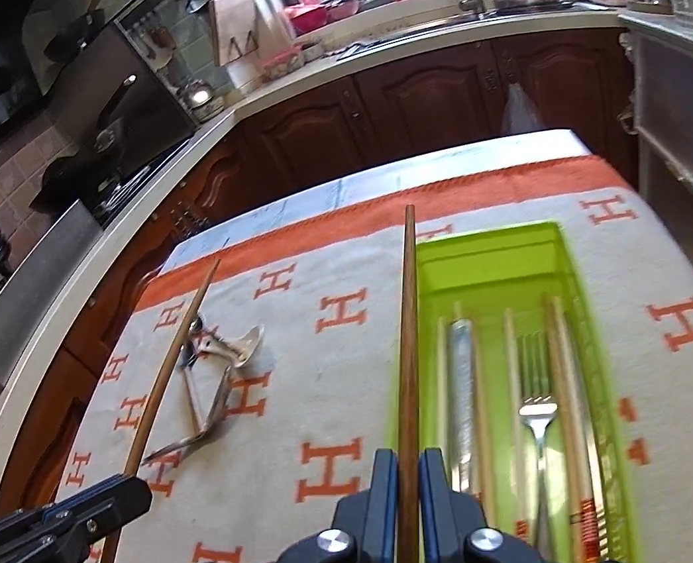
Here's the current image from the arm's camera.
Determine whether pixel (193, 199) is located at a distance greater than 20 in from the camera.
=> yes
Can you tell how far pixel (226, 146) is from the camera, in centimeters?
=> It's 102.9 cm away.
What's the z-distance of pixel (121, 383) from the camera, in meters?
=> Around 0.441 m.
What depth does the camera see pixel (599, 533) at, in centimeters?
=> Estimated at 13.9 cm.
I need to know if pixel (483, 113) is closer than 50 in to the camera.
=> yes
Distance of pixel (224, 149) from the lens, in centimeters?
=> Maybe 102.6 cm.
